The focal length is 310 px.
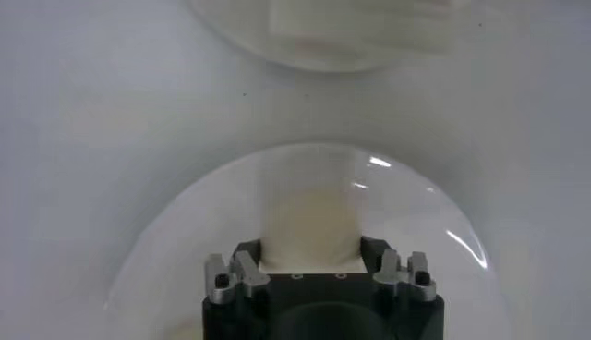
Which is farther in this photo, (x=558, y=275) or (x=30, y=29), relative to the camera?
(x=558, y=275)

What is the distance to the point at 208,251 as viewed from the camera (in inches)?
8.94

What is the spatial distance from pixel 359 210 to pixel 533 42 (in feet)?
0.760

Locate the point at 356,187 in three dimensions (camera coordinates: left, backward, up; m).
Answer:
(-0.046, -0.241, -0.009)

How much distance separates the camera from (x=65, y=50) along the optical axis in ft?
0.751

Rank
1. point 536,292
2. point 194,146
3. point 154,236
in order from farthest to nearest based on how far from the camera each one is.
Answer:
1. point 536,292
2. point 194,146
3. point 154,236

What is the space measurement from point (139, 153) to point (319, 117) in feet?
0.473

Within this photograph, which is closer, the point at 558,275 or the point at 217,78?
the point at 217,78

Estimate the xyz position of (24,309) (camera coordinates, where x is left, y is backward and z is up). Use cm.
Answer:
(19.7, -21.7, -9.6)

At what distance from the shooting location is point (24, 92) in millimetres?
224

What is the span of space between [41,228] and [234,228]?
0.462ft

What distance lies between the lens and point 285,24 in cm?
24.9

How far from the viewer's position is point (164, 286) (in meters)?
0.220

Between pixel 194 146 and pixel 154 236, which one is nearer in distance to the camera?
pixel 154 236

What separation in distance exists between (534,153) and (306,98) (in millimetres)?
216

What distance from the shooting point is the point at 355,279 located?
0.525ft

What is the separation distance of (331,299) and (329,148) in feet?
0.397

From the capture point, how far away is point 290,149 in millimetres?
231

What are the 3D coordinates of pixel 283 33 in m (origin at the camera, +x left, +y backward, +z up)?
(0.012, -0.249, 0.116)

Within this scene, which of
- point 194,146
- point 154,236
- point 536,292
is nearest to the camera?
point 154,236

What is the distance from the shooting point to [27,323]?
21.7 cm

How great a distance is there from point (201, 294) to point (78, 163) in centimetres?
13.5

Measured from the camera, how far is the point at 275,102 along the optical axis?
24.8 cm
